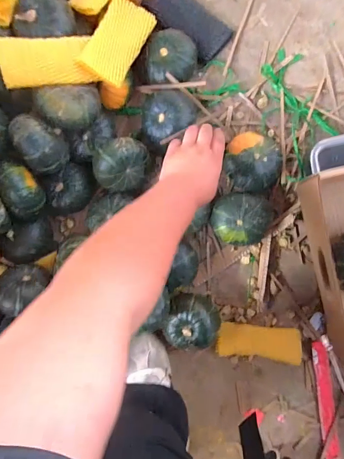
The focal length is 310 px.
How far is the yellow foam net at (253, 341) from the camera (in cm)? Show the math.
Opposite edges: (217, 337), (302, 347)
Actual size ≈ 15.1 cm
Size in the image = √((302 − 217)² + (347 − 337)²) = 86 px
Distance from the camera = focal length × actual size / size in the image = 310 × 15.1 / 86 = 54.4 cm
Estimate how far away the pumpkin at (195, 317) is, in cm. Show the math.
Opposite edges: (163, 326), (220, 326)
Actual size ≈ 9.9 cm
Size in the image = 220 − 163 = 57 px
Distance from the camera = focal length × actual size / size in the image = 310 × 9.9 / 57 = 53.8 cm
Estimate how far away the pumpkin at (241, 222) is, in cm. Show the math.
Opposite edges: (210, 219), (273, 219)
Actual size ≈ 10.8 cm
Size in the image = 273 − 210 = 63 px
Distance from the camera = focal length × actual size / size in the image = 310 × 10.8 / 63 = 53.1 cm
